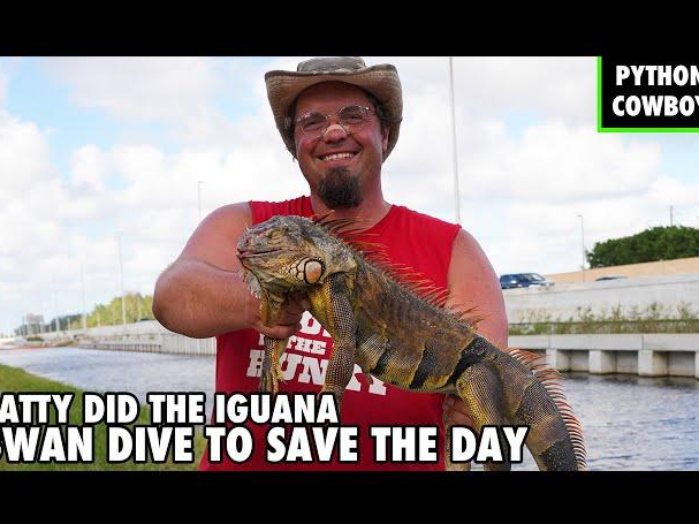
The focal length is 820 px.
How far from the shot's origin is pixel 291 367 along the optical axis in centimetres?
365

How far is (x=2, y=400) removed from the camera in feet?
13.4

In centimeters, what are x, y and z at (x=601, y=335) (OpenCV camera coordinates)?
(1052, 307, 3412)

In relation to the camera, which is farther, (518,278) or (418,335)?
(518,278)

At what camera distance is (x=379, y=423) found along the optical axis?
3.72 m

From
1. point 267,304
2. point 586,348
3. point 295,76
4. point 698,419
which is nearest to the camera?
point 267,304

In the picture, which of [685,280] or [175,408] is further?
[685,280]

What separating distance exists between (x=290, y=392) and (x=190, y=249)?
807 mm

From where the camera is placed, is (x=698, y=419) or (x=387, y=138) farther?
(x=698, y=419)

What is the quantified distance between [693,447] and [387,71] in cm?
1937

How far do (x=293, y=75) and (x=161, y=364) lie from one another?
235ft

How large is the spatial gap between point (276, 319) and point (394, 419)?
3.90 feet

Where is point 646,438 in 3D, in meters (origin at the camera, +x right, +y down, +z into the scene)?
(7.88, 4.67, 21.70)

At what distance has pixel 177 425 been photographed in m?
3.87

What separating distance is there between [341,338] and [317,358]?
2.60 ft

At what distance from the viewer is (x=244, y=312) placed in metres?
2.84

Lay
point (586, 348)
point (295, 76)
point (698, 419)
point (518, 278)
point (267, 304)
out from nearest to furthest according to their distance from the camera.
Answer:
1. point (267, 304)
2. point (295, 76)
3. point (698, 419)
4. point (586, 348)
5. point (518, 278)

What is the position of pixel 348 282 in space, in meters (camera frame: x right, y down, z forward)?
(0.00, 0.07, 2.91)

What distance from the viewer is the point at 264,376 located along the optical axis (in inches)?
121

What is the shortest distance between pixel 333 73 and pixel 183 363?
7133 cm

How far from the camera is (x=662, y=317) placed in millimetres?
36240

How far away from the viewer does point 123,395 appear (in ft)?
12.6

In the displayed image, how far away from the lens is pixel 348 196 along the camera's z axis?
11.7 feet
